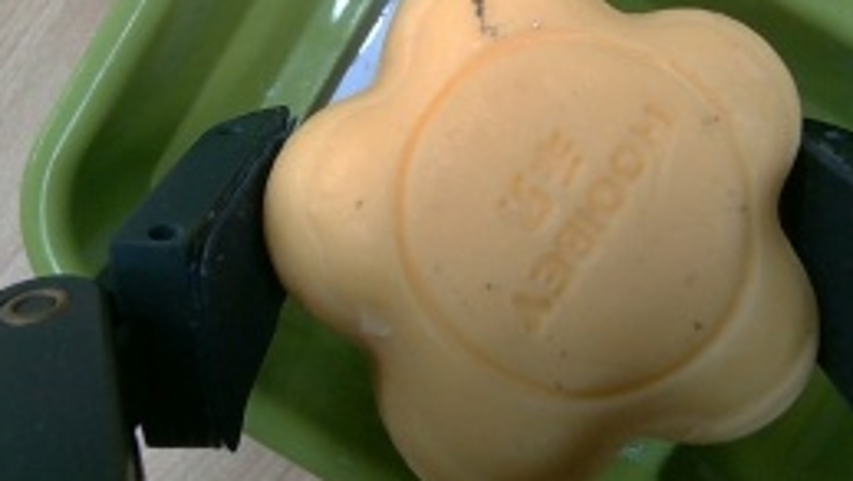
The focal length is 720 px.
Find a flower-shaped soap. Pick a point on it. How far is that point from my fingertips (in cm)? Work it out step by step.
Where the fingertips would meet: at (515, 161), depth ≈ 11.2 cm
Flower-shaped soap: at (525, 228), depth ≈ 6.7 cm
Ahead = object depth - fingertip depth = 6.7 - 11.2 = -4.5 cm
Right of the fingertips ≈ -0.3 cm
Down from the fingertips ≈ 0.6 cm
Straight-line distance = √(ahead² + right² + down²) = √((-4.5)² + (-0.3)² + 0.6²) = 4.5 cm
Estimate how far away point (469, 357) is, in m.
0.07
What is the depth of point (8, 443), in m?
0.05
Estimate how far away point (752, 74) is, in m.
0.08
